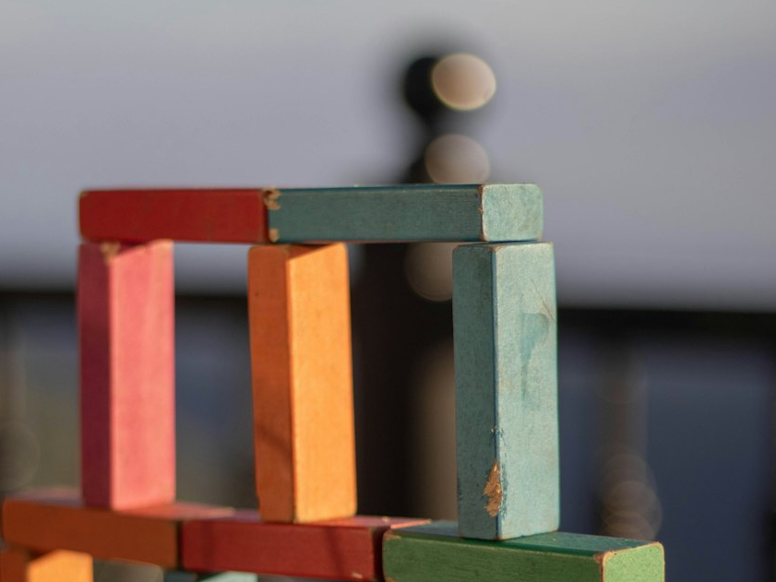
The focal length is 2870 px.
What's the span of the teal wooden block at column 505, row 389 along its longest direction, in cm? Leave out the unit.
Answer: 8
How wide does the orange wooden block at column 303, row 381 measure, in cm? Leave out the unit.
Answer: 3
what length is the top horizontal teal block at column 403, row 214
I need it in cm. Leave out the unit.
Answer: 7
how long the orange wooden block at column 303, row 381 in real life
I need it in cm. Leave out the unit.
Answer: 8
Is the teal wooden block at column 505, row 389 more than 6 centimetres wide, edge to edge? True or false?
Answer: False.
